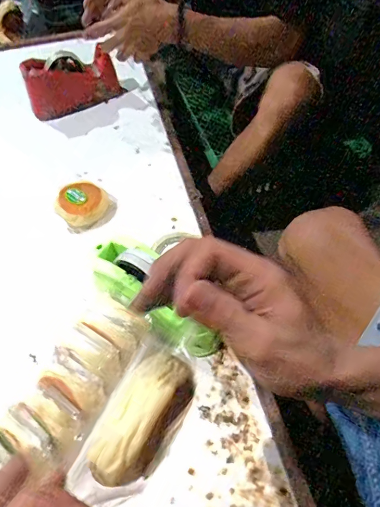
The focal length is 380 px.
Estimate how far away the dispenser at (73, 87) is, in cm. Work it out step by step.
Edge pixels: (27, 93), (114, 67)
Real size ≈ 20.1 cm
Size in pixels = √((114 − 27)² + (93 − 67)²) = 91 px
Depth = focal length × real size / size in pixels = 380 × 20.1 / 91 = 83.9 cm
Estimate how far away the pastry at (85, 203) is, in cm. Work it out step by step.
Edge pixels: (54, 206), (116, 206)
Real size ≈ 11.1 cm
Size in pixels = 116 − 54 = 62 px
Depth = focal length × real size / size in pixels = 380 × 11.1 / 62 = 68.0 cm
